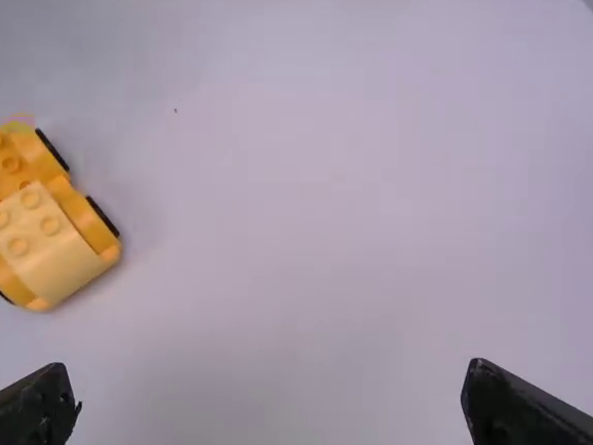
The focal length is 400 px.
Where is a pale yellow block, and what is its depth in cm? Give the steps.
Pixel: (29, 229)
Opposite edges: (5, 199), (76, 288)
Apparent size = √((76 - 5)² + (288 - 199)²) = 114 px
Real size ≈ 5.2 cm
Distance from the camera = focal length · real size / apparent size = 400 · 5.2 / 114 = 18.2 cm
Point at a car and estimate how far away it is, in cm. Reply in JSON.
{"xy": [5, 190], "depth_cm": 20.2}
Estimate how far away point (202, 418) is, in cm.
20.8
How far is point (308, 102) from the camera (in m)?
0.265
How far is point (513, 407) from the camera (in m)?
0.075
